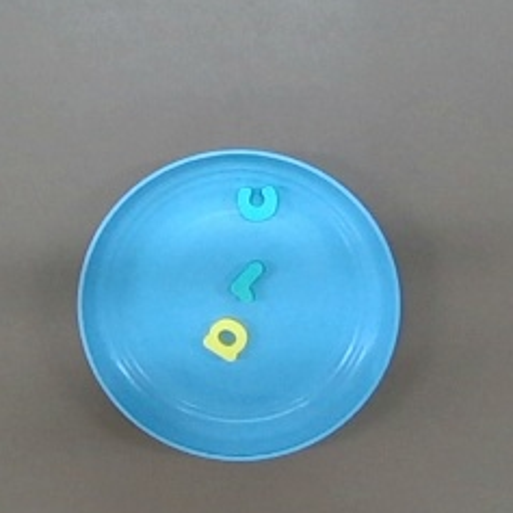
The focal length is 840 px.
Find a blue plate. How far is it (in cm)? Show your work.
Pixel: (241, 308)
Edges: (79, 305), (399, 305)
Apparent size = 399 - 79 = 320 px
True size: about 19.7 cm
Depth = focal length * true size / apparent size = 840 * 19.7 / 320 = 51.7 cm
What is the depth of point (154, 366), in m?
0.543
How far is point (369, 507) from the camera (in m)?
0.567
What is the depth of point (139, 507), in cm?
57.1
